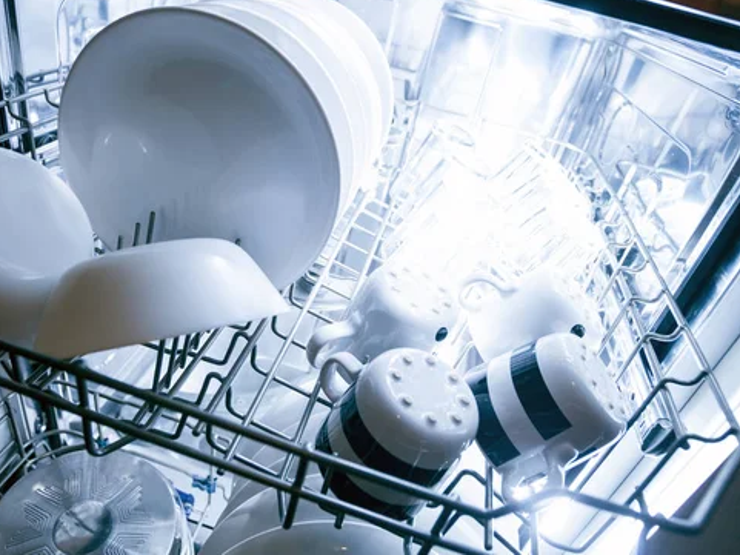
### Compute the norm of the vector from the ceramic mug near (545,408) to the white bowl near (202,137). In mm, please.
311mm

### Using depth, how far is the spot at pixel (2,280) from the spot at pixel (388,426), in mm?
229mm

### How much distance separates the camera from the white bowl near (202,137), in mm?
518mm

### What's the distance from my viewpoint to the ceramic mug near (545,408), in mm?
394mm

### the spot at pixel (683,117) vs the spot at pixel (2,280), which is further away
the spot at pixel (683,117)

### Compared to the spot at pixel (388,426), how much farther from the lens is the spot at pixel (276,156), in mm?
131mm

